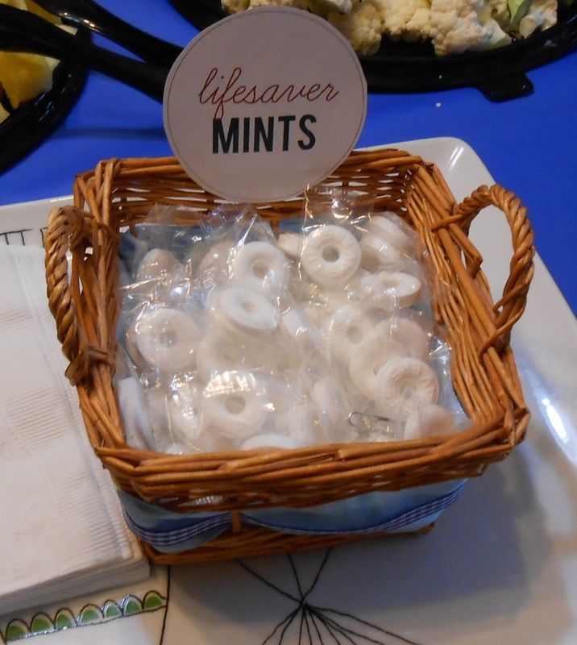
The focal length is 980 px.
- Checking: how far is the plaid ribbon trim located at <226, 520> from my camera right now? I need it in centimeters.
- 32.0 cm.
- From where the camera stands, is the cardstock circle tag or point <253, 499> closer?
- Point <253, 499>.
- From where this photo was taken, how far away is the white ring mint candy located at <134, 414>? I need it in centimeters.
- 32.4 cm.
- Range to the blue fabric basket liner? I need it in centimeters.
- 31.9 cm.
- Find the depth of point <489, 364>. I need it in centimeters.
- 33.8 cm.
